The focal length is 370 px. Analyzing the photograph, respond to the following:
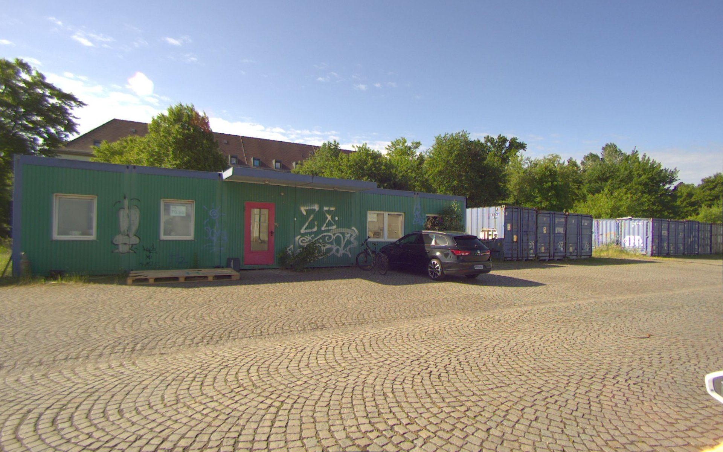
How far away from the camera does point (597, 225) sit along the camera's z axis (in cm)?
2843

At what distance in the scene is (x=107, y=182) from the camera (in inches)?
400

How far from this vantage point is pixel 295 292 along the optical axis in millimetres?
8431

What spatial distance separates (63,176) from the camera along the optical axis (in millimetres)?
9668

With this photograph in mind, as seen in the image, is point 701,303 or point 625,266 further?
point 625,266

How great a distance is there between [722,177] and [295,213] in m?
95.5

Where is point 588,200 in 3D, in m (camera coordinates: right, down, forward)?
(22.86, -2.79, 37.77)

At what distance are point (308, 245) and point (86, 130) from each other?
215ft

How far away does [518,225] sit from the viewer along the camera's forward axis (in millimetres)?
18833

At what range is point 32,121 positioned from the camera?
28.0 m

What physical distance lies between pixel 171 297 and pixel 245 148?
6895 centimetres

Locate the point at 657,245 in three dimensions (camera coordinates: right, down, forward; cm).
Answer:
(2073, 111, 2622)

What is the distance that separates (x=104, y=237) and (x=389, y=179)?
1081 inches

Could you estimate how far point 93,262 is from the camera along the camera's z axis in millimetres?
10067

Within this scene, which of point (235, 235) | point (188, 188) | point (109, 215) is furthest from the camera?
point (235, 235)

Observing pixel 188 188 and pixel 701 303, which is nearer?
pixel 701 303

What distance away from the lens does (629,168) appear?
63092 millimetres

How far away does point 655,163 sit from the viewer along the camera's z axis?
60289 millimetres

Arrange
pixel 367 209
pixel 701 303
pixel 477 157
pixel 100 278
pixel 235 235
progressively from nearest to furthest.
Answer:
1. pixel 701 303
2. pixel 100 278
3. pixel 235 235
4. pixel 367 209
5. pixel 477 157

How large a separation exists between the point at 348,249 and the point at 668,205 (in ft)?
245

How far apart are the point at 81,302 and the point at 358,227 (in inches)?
360

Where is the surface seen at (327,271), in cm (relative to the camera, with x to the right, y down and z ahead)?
(-121, 136, 1215)

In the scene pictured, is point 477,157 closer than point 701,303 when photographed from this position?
No
